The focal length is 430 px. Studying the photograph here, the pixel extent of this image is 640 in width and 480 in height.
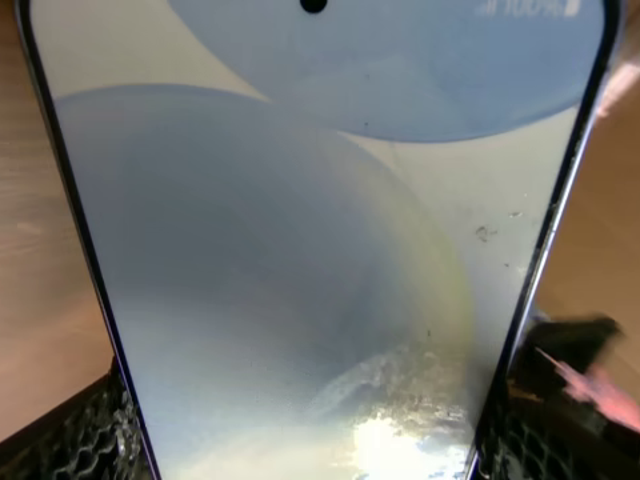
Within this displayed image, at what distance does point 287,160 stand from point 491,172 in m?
0.030

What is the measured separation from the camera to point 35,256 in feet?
0.476

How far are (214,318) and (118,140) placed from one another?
0.034 m

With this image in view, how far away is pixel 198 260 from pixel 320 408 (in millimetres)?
41

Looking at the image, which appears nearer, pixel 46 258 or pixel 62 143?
pixel 62 143

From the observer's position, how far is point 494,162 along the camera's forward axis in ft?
0.208

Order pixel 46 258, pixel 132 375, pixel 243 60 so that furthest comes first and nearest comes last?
pixel 46 258 → pixel 132 375 → pixel 243 60

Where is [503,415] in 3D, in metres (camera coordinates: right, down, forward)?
(0.036, 0.034, 0.084)

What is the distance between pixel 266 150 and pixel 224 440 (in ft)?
0.214

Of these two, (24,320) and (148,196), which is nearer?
(148,196)

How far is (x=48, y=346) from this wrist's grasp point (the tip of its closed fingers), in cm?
15.0

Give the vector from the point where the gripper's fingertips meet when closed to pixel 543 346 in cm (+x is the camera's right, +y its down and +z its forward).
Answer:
(20.7, 6.3, 30.1)

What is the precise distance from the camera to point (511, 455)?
8.3 cm

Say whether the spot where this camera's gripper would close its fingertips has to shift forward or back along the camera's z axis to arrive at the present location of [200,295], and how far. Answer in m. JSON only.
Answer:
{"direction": "back", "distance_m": 0.020}

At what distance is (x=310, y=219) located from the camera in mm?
69

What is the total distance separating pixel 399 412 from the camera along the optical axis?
8.9cm

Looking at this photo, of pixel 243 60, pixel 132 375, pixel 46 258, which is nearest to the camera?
pixel 243 60

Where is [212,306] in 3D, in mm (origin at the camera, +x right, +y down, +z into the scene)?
(-19, 12, 77)

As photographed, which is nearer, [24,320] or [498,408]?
[498,408]

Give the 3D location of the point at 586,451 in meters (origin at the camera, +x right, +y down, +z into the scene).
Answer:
(0.039, 0.031, 0.063)

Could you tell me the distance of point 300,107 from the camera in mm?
61

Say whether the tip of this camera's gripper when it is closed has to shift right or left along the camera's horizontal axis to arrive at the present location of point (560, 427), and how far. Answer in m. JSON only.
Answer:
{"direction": "right", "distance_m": 0.041}

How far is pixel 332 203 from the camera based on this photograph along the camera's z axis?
0.068m

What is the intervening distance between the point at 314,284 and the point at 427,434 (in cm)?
4.5

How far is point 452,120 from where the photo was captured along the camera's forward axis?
0.061m

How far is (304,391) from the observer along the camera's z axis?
87mm

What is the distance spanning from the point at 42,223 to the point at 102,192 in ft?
0.293
